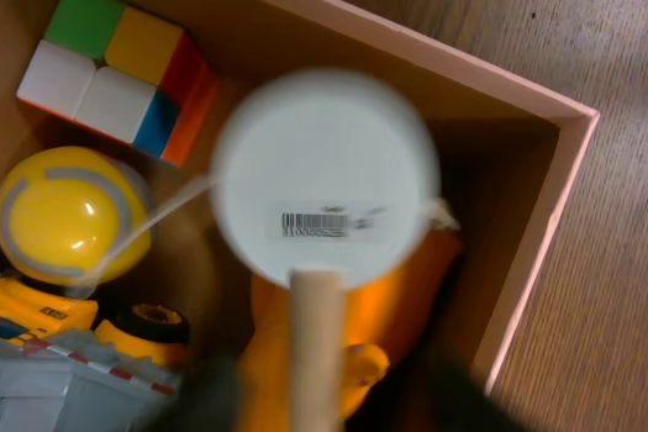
Compared with the fingertips, the orange toy at (390,304) sits off to the side by 1.9 cm right.
The distance from the camera to the orange toy at (390,304) is 13.4 cm.
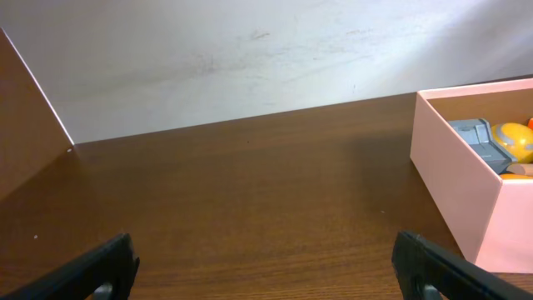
Compared with the fingertips, the toy at (472,129) sits off to the side by 22.9 cm right.
The distance from the camera to the toy at (472,129) is 29.9 cm.
